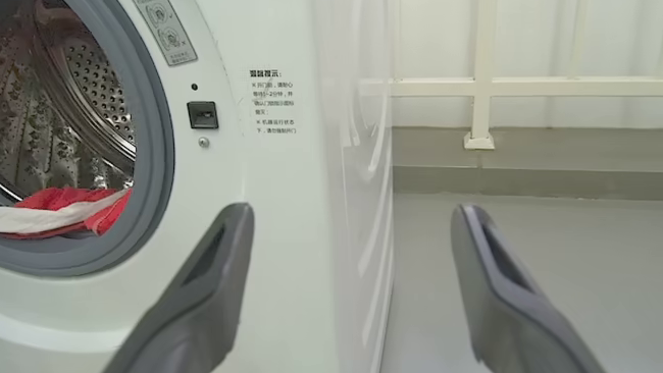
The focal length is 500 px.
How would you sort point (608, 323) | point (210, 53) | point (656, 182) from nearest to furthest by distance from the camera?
point (210, 53)
point (608, 323)
point (656, 182)

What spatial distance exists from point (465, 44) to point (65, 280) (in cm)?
94.0

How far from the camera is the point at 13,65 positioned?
0.697 meters

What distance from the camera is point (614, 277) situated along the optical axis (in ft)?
2.828

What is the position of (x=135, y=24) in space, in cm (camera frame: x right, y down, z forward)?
(-14.2, -11.6, 35.0)

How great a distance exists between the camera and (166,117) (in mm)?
386

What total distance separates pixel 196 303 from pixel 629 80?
46.45 inches

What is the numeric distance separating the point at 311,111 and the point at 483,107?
870 millimetres

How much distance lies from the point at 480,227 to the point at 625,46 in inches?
46.93

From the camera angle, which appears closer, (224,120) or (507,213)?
(224,120)

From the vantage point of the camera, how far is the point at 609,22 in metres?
1.048

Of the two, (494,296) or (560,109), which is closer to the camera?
(494,296)

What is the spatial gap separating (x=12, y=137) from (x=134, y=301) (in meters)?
0.342

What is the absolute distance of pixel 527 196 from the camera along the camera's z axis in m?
1.096

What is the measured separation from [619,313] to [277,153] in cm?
68.3

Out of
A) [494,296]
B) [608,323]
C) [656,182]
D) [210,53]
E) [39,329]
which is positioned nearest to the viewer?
[494,296]

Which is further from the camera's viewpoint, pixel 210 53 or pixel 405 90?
pixel 405 90

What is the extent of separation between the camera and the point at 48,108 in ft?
2.455

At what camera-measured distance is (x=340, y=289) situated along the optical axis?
42.8 cm

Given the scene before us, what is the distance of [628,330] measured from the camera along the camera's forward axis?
0.759 m

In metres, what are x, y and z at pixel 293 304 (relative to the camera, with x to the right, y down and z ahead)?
(-0.032, 0.097, 0.425)

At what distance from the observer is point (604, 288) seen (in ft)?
2.751

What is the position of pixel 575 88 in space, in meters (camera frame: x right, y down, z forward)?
(0.528, -0.212, 1.063)
